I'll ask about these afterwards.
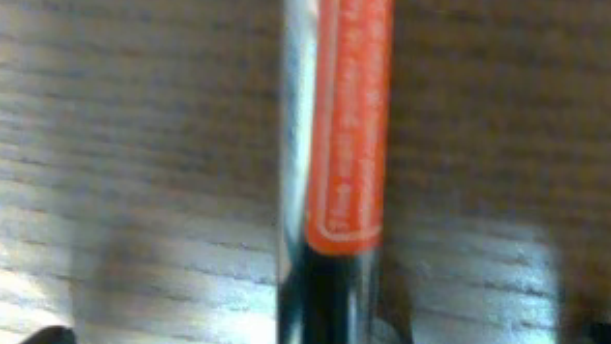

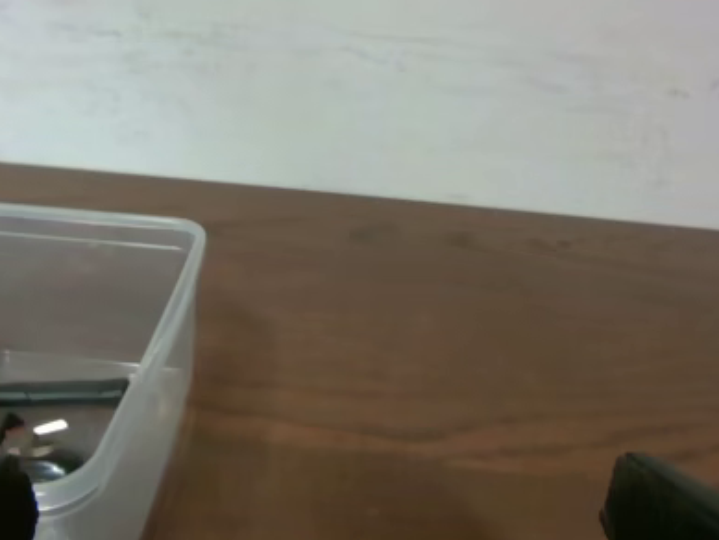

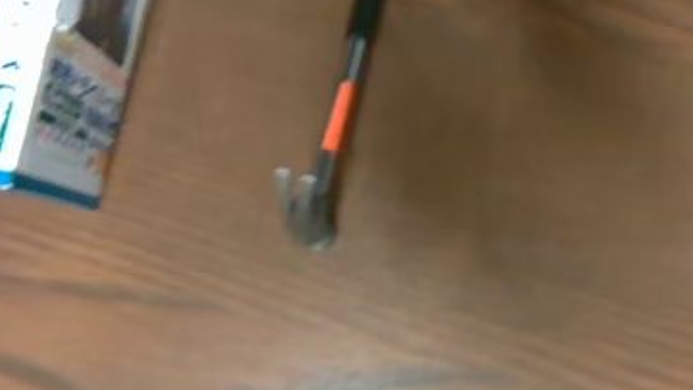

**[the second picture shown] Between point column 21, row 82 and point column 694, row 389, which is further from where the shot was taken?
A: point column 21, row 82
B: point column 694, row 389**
A: point column 21, row 82

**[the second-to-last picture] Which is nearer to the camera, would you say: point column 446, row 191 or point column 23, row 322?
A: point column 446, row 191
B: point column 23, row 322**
B: point column 23, row 322

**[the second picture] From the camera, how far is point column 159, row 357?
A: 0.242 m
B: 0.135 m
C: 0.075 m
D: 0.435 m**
A: 0.242 m

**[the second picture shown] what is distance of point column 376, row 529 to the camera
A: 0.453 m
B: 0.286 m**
B: 0.286 m

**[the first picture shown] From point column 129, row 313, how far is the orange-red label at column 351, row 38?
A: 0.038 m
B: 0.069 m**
B: 0.069 m

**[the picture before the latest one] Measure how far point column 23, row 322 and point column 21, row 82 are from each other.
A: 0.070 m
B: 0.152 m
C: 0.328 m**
C: 0.328 m

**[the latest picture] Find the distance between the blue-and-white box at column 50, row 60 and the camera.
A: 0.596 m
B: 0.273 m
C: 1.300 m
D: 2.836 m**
B: 0.273 m

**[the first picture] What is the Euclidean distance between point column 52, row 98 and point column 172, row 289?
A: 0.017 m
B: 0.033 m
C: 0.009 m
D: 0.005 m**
B: 0.033 m

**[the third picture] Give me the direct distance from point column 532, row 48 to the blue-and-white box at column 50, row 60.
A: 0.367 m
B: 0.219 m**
B: 0.219 m

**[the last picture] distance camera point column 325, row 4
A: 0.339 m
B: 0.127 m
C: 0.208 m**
A: 0.339 m

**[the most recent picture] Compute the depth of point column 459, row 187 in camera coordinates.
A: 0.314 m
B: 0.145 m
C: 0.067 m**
A: 0.314 m

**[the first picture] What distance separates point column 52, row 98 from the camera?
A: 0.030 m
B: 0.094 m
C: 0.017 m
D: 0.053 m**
B: 0.094 m

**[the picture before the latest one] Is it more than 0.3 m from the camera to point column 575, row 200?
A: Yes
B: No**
A: Yes

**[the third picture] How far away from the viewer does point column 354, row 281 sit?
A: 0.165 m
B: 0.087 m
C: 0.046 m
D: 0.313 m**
D: 0.313 m

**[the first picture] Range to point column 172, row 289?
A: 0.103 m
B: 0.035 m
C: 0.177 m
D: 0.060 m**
A: 0.103 m

